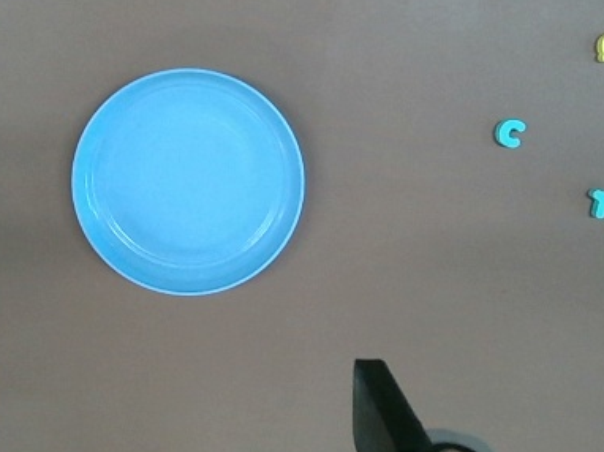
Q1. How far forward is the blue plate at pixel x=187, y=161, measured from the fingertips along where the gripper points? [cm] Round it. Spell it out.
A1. thirty-eight centimetres

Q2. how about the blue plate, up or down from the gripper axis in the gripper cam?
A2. up

